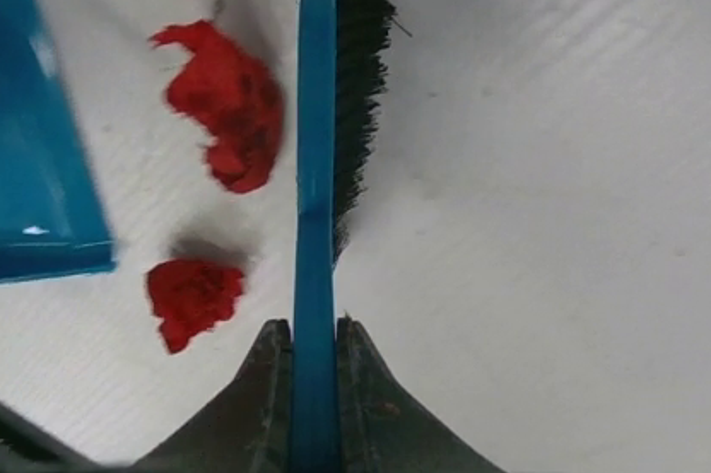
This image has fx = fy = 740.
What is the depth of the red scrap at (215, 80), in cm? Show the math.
Actual size ≈ 5.2 cm
Edge pixels: (182, 26), (271, 172)
Size in the image = √((271 - 182)² + (172 - 26)²) = 171 px
Distance = focal length · actual size / size in the image = 740 · 5.2 / 171 = 22.5 cm
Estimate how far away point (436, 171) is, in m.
0.24
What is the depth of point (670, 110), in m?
0.21
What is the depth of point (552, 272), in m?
0.25
